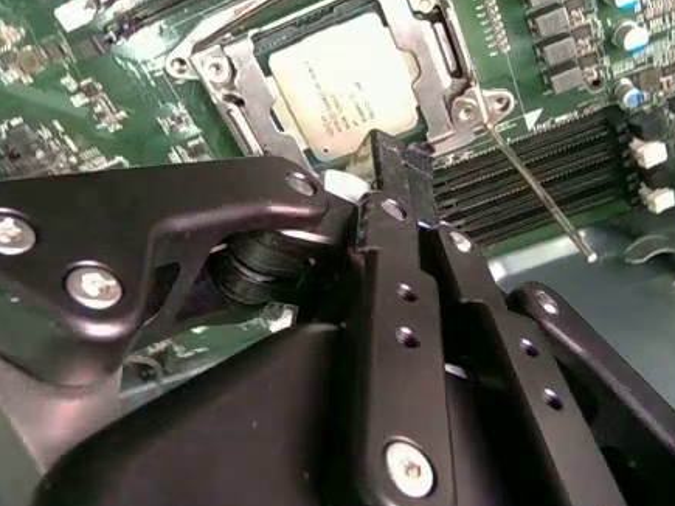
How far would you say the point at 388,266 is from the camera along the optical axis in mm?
100

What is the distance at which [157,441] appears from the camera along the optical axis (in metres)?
0.062

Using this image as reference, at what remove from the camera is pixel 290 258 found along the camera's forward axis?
0.364 feet

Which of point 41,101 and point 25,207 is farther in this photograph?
point 41,101

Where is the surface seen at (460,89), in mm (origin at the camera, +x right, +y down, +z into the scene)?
(41, -55, 202)

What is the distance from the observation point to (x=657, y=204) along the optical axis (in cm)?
20.9

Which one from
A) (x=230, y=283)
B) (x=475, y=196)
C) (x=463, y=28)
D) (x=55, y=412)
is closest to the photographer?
(x=55, y=412)

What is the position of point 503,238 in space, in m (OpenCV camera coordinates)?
(0.065, -0.006, 0.239)

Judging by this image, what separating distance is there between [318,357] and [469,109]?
0.467 feet

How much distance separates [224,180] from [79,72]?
12.9 cm

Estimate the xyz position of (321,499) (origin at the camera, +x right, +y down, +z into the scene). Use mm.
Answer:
(-2, 25, 66)

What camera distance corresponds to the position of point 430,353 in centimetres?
8.5

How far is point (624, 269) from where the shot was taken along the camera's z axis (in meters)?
0.222

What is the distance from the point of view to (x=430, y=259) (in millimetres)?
123

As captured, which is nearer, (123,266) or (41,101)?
(123,266)

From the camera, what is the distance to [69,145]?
217mm

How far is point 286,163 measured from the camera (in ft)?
0.383

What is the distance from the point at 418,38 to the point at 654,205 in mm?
102

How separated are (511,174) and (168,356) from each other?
16.6cm

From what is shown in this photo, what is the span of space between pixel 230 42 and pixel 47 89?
6.7cm

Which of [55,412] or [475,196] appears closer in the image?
[55,412]

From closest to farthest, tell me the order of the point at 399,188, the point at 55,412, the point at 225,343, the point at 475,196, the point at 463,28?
the point at 55,412
the point at 399,188
the point at 463,28
the point at 475,196
the point at 225,343
